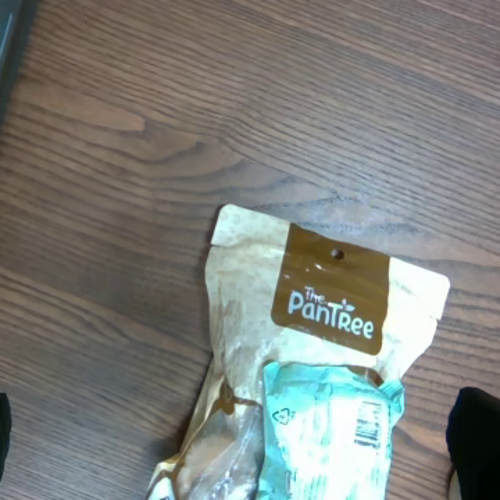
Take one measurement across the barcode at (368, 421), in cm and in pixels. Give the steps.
True size ≈ 2.3 cm
Edges: (366, 447), (370, 402)
Size in pixels = √((370 − 366)² + (447 − 402)²) = 45 px
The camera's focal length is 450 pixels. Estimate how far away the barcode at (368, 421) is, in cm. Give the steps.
Depth = focal length × true size / size in pixels = 450 × 2.3 / 45 = 23.0 cm
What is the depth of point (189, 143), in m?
0.287
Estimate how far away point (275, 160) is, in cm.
28.7
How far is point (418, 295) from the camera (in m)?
0.283
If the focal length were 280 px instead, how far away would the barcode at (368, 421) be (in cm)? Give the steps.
Depth = focal length × true size / size in pixels = 280 × 2.3 / 45 = 14.3 cm
